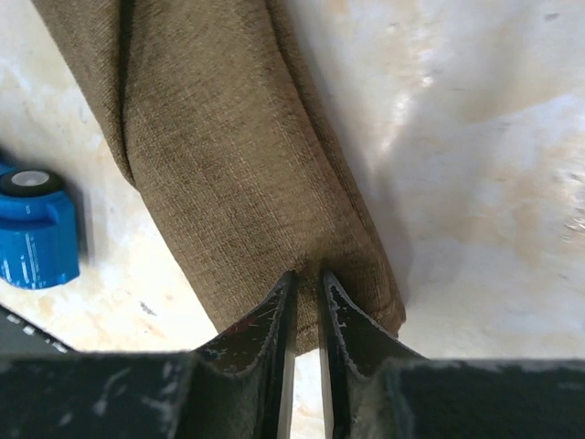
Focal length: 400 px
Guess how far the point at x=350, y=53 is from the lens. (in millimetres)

about 122 mm

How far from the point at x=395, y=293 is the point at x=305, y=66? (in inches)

about 3.3 in

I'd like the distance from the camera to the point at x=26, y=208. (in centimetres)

about 19.2 cm

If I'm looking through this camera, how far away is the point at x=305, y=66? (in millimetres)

about 128 mm

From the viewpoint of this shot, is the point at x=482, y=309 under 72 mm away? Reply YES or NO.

NO

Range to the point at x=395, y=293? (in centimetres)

about 14.2 cm

